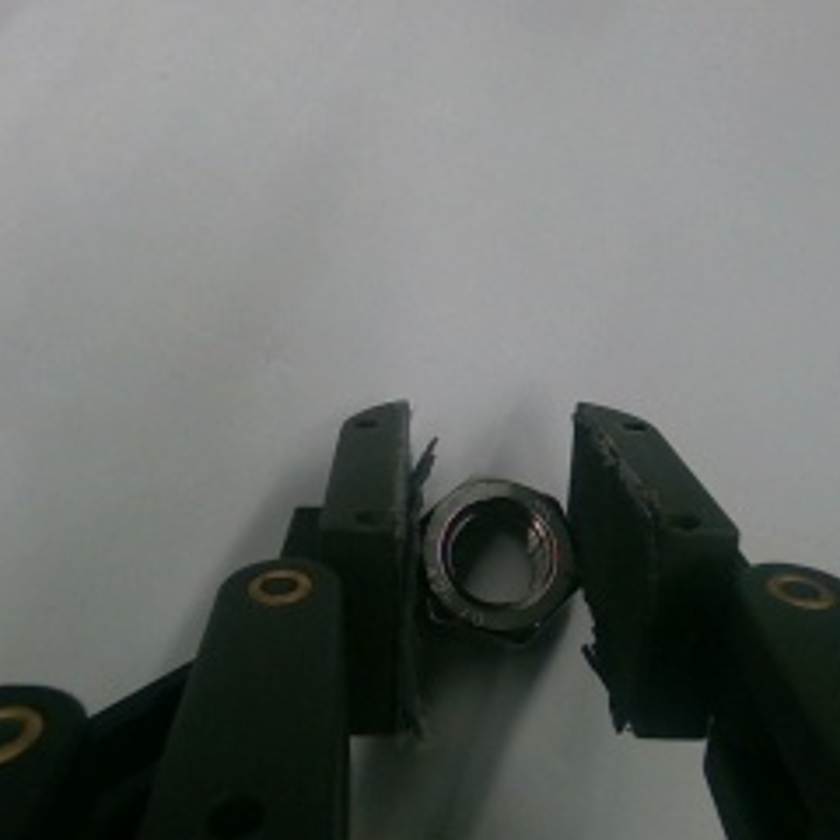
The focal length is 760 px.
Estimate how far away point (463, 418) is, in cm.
12.1
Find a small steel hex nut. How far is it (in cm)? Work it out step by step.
Location: (495, 502)
Opposite edges: (500, 481), (500, 638)
Apparent span = 638 - 481 = 157 px
True span: about 1.8 cm
Depth = focal length * true span / apparent span = 760 * 1.8 / 157 = 8.7 cm
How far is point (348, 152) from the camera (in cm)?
13.5
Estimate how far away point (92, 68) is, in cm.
13.4
